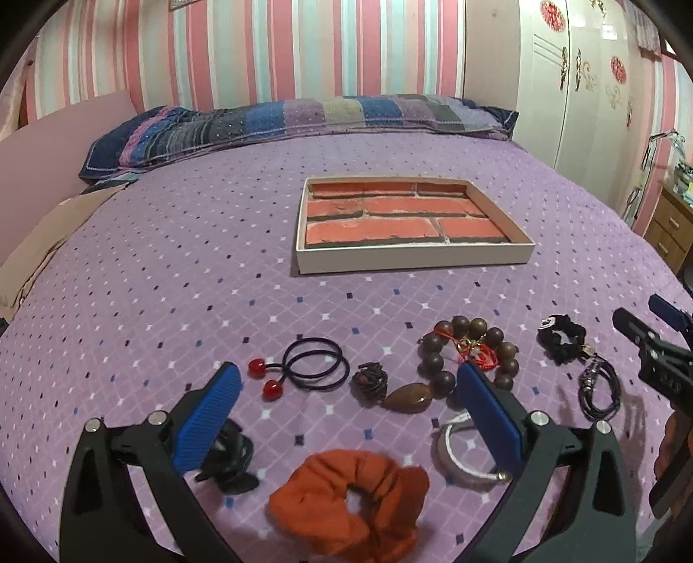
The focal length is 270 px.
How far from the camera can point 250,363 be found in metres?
0.212

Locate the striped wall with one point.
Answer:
[260,48]

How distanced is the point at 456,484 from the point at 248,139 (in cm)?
116.3

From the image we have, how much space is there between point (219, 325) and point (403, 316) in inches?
7.58

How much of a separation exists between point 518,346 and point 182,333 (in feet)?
1.168

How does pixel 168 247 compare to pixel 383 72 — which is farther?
pixel 383 72

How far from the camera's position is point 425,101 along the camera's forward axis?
1044 mm

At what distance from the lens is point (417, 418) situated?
7.30 inches

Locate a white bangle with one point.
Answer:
(459, 455)

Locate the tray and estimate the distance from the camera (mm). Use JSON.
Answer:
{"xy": [416, 256], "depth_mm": 312}

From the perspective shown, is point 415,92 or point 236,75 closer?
point 236,75

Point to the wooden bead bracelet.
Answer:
[468, 347]

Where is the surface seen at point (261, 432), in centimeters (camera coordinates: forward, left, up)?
(17.6, 6.6, -11.5)

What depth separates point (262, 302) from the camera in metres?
0.283

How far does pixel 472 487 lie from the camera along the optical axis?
0.137 m

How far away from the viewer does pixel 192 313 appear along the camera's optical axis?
27.1 cm

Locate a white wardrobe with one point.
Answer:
(585, 78)

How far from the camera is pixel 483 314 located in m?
0.264

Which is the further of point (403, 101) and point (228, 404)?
point (403, 101)

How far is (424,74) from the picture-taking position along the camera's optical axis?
1.290 m

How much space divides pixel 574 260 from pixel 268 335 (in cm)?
49.1

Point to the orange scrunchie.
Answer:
(351,503)

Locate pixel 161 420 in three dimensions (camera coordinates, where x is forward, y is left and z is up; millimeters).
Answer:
(60, 58, -43)
